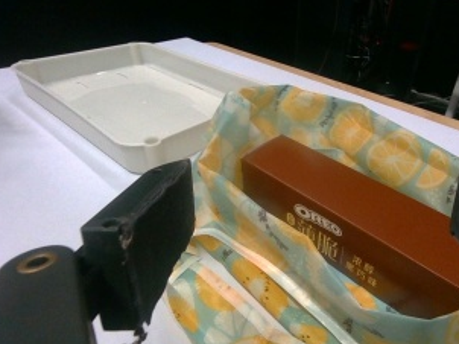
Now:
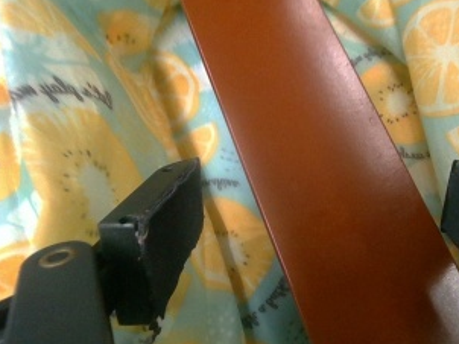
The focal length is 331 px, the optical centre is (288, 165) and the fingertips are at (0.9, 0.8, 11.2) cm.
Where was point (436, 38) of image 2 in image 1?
[383, 156]
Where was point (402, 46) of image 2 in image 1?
[368, 169]
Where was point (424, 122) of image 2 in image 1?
[401, 189]
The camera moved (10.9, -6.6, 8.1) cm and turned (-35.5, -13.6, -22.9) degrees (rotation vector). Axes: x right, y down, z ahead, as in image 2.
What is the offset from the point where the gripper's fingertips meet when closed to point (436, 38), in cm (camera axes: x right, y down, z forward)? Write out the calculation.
In image 1: (383, 156)
Lens distortion: small
Without the rotation = (383, 156) rotated by (35.5, 13.6, 22.9) degrees = (553, -17)
Parallax in x = 553 - 436 = 117 px
Pixels from centre = 553 - 288 = 265 px
Depth = (focal length × move right - pixels from centre × move ahead) / parallax = (331 × 10.9 - 265 × 8.1) / 117 = (3607.9 - 2146.5) / 117 = 1461.4 / 117 = 12.5 cm
Right of the camera = (x - centre x) × depth / focal length = (436 - 288) × 12.5 / 331 = 5.6 cm
Down from the camera = (y - centre y) × depth / focal length = (38 - 165) × 12.5 / 331 = -4.8 cm
From the fingertips = (right, down, depth) - fingertips = (5.6, -4.8, 12.5) - (0.9, 0.8, 11.2) = (4.7, -5.6, 1.3) cm
Is that point where the fingertips would close? no
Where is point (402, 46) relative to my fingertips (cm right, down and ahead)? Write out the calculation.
In image 1: (368, 169)
Lens distortion: small
Without the rotation = (368, 169) rotated by (35.5, 13.6, 22.9) degrees = (521, -6)
Parallax in x = 521 - 402 = 119 px
Pixels from centre = 521 - 288 = 233 px
Depth = (focal length × move right - pixels from centre × move ahead) / parallax = (331 × 10.9 - 233 × 8.1) / 119 = (3607.9 - 1887.3) / 119 = 1720.6 / 119 = 14.5 cm
Right of the camera = (x - centre x) × depth / focal length = (402 - 288) × 14.5 / 331 = 5.0 cm
Down from the camera = (y - centre y) × depth / focal length = (46 - 165) × 14.5 / 331 = -5.2 cm
From the fingertips = (right, down, depth) - fingertips = (5.0, -5.2, 14.5) - (0.9, 0.8, 11.2) = (4.1, -6.0, 3.3) cm
Is that point where the fingertips would close? no
